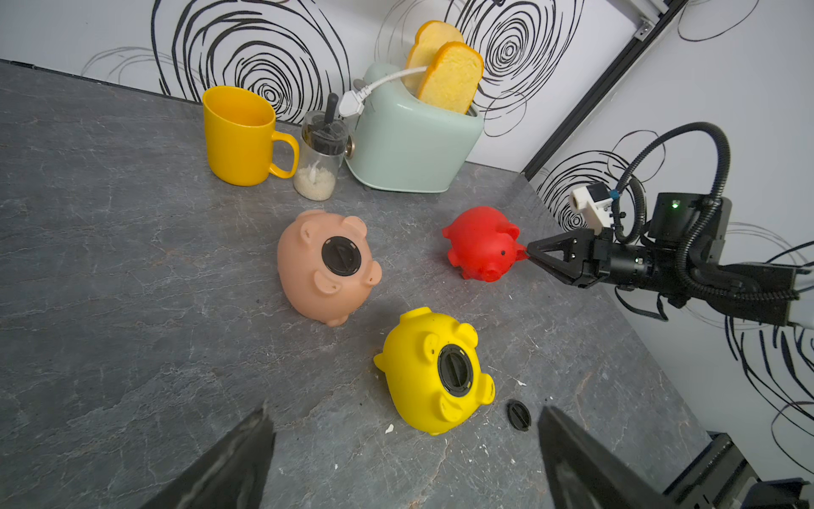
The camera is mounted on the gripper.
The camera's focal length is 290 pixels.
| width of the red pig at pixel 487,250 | 11.2 centimeters |
